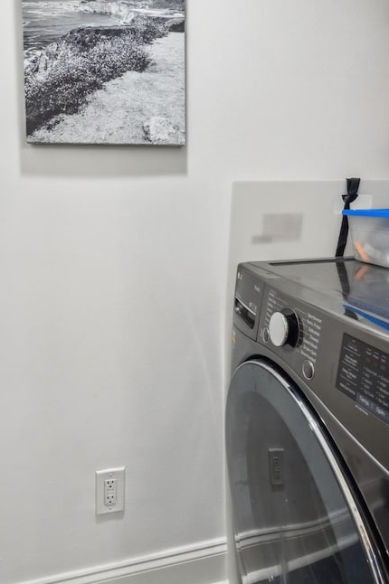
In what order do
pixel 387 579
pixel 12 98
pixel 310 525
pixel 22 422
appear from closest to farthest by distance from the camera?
pixel 387 579, pixel 310 525, pixel 12 98, pixel 22 422

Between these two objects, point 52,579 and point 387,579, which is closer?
point 387,579

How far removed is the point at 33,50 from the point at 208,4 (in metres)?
0.49

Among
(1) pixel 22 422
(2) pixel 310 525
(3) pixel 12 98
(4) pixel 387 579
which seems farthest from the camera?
(1) pixel 22 422

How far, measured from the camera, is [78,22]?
94 cm

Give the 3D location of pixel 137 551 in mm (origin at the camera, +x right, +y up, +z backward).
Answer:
(-173, -763, -1297)

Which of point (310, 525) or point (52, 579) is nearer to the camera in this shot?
point (310, 525)

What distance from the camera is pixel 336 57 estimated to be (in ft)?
3.82

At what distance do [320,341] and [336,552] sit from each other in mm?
291

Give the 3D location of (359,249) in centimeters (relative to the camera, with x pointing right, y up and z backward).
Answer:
(47, 12, -117)

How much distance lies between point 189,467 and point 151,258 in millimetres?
655

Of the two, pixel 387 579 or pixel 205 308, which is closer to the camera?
pixel 387 579

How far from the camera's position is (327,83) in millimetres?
1174

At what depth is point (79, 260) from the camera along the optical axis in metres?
1.10

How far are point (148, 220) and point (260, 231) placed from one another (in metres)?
0.33

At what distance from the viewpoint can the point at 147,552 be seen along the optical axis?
1305 millimetres

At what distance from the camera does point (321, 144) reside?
3.97 feet

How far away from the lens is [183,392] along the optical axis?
125 cm

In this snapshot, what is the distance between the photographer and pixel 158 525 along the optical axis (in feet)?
4.28

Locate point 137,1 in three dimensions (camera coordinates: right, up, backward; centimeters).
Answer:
(-15, 75, -96)

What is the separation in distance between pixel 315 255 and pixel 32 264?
0.83 m

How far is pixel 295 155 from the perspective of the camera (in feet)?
3.92

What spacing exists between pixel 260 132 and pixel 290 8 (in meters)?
0.36
